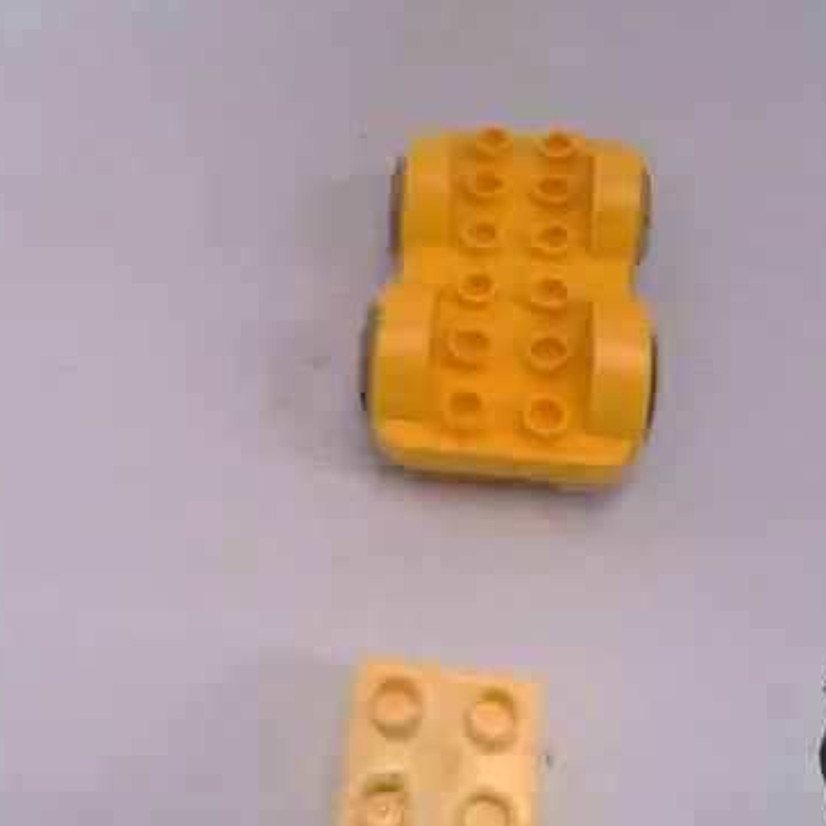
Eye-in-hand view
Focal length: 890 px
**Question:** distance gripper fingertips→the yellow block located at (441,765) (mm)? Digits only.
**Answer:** 56

